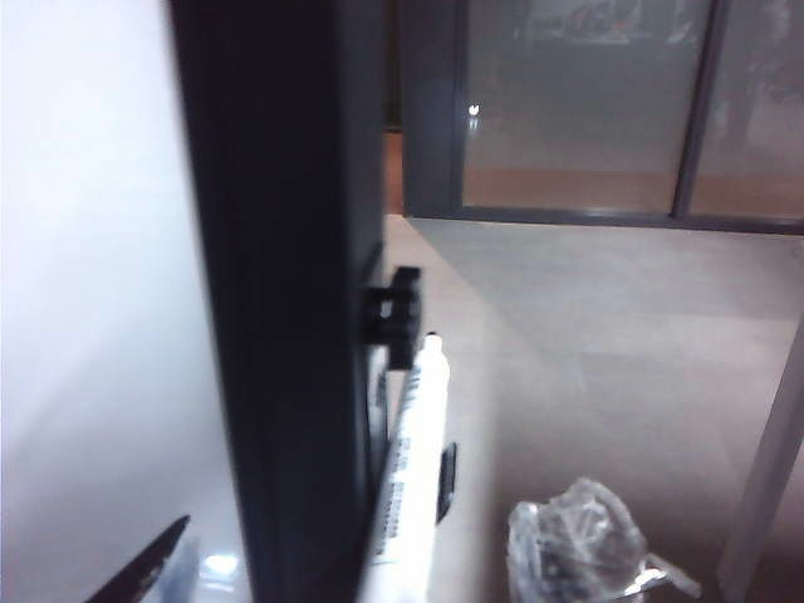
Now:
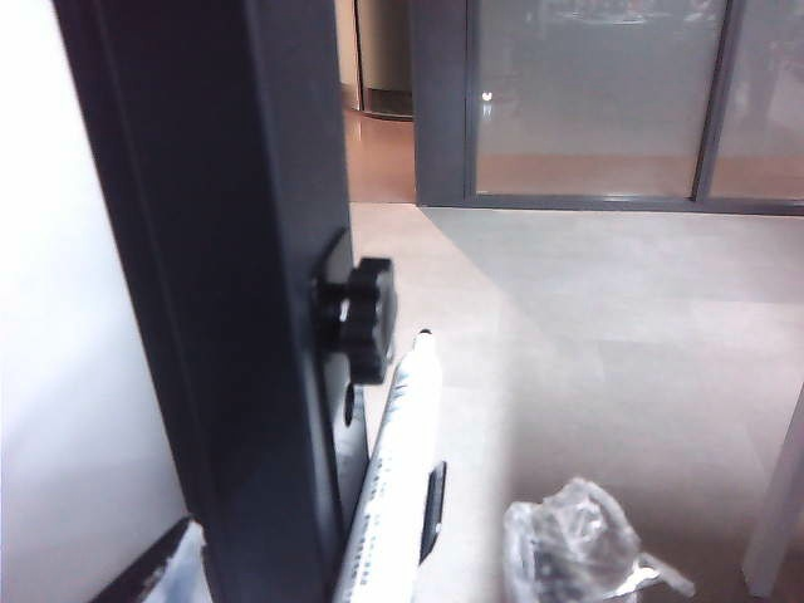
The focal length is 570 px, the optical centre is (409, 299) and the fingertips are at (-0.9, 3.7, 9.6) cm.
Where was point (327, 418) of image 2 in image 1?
[365, 400]
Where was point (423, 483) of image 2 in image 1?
[437, 460]
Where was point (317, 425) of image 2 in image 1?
[361, 403]
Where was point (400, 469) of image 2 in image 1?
[416, 447]
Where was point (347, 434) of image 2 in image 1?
[375, 417]
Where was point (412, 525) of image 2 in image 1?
[430, 493]
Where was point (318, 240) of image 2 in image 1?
[366, 249]
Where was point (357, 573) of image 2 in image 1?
[387, 528]
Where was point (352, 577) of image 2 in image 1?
[383, 531]
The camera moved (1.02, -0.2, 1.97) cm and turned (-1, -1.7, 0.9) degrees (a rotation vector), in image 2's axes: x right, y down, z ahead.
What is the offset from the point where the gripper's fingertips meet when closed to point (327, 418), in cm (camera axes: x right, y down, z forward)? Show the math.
In image 1: (365, 400)
Lens distortion: small
Corrected for the turn = (365, 400) rotated by (1, 1.7, -0.9) degrees = (384, 390)
Disparity in x = 384 - 327 = 57 px
Pixels from centre = 384 - 409 = -25 px
Depth = (focal length · move right - pixels from centre · move ahead) / disparity = (570 · 1.02 - (-25) · 1.97) / 57 = (581.4 - (-49.25)) / 57 = 630.65 / 57 = 11.1 cm
Right of the camera = (x - centre x) · depth / focal length = (327 - 409) · 11.1 / 570 = -1.6 cm
Down from the camera = (y - centre y) · depth / focal length = (418 - 299) · 11.1 / 570 = 2.3 cm
Offset = (right, down, depth) - fingertips = (-1.6, 2.3, 11.1) - (-0.9, 3.7, 9.6) = (-0.7, -1.4, 1.5) cm
Between the fingers? no
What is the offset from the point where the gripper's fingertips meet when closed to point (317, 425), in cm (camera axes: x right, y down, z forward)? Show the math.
In image 1: (361, 403)
Lens distortion: small
Corrected for the turn = (361, 403) rotated by (1, 1.7, -0.9) degrees = (380, 393)
Disparity in x = 380 - 317 = 63 px
Pixels from centre = 380 - 409 = -29 px
Depth = (focal length · move right - pixels from centre · move ahead) / disparity = (570 · 1.02 - (-29) · 1.97) / 63 = (581.4 - (-57.13)) / 63 = 638.53 / 63 = 10.1 cm
Right of the camera = (x - centre x) · depth / focal length = (317 - 409) · 10.1 / 570 = -1.6 cm
Down from the camera = (y - centre y) · depth / focal length = (425 - 299) · 10.1 / 570 = 2.2 cm
Offset = (right, down, depth) - fingertips = (-1.6, 2.2, 10.1) - (-0.9, 3.7, 9.6) = (-0.7, -1.5, 0.5) cm
Between the fingers? maybe
